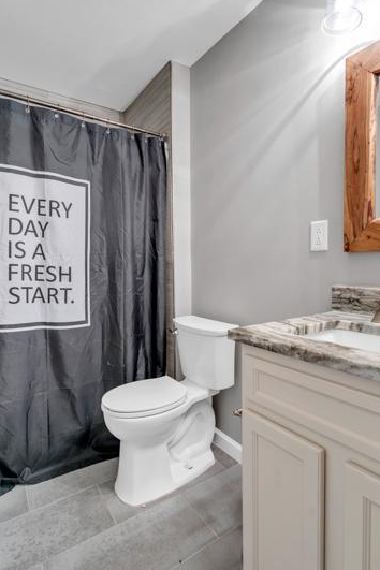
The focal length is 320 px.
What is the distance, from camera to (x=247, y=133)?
157 cm

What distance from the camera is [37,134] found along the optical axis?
1.67m

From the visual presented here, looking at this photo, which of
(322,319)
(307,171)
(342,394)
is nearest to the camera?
(342,394)

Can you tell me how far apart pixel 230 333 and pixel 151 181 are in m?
1.39

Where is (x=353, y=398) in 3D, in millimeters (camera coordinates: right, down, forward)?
(326, 226, 614)

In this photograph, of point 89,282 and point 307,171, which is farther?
point 89,282

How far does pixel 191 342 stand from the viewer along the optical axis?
169 cm

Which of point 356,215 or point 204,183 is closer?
point 356,215

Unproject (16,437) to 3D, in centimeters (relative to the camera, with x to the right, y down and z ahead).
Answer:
(-86, 76, 163)

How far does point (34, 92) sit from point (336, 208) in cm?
224

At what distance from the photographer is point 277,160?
1.41m

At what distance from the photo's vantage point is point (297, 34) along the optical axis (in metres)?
1.30

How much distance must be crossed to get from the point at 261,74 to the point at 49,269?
1413mm

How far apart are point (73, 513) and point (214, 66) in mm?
2336

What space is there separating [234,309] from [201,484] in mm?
873

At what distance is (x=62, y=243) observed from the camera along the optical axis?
173 cm

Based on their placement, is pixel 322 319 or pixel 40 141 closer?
pixel 322 319

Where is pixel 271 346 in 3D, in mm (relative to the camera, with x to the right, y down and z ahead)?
(197, 148, 757)

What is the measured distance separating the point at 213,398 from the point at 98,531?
0.85 m

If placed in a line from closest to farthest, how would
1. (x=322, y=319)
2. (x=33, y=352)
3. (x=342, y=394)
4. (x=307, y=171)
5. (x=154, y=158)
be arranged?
(x=342, y=394)
(x=322, y=319)
(x=307, y=171)
(x=33, y=352)
(x=154, y=158)

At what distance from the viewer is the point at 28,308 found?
1.64 m

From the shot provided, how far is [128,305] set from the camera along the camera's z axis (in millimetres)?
1898

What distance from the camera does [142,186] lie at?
1946 millimetres
